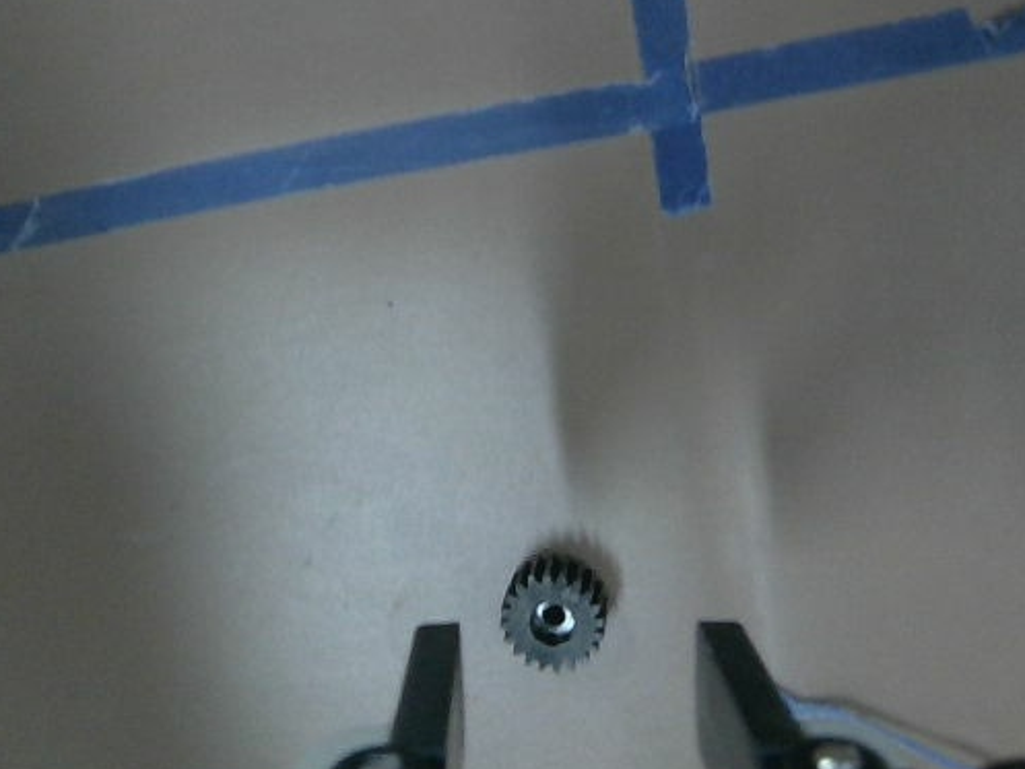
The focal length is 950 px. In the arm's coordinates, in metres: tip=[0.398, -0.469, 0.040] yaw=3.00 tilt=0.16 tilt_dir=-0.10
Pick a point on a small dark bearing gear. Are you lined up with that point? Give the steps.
Small dark bearing gear: at (555, 603)
Spot straight below the gripper: (594, 602)
Gap right in the image ~ -0.008 m
Gap up in the image ~ 0.000 m
Image right, in the arm's axes = (cos(yaw), sin(yaw)) = (cos(3.00), sin(3.00)) = (-0.990, 0.141)
Image up, in the arm's axes = (-sin(yaw), cos(yaw)) = (-0.141, -0.990)
Move = gap right * image right + gap up * image up = -0.008 * (-0.990, 0.141) + 0.000 * (-0.141, -0.990) = (0.008, -0.001) m
Goal = tip + move = (0.398, -0.469) + (0.008, -0.001) = (0.406, -0.470) m
Length of the move = sqrt(0.008**2 + (-0.001)**2) = 0.008 m
Lined up (within 0.02 m)? 0.008 < 0.02, so yes
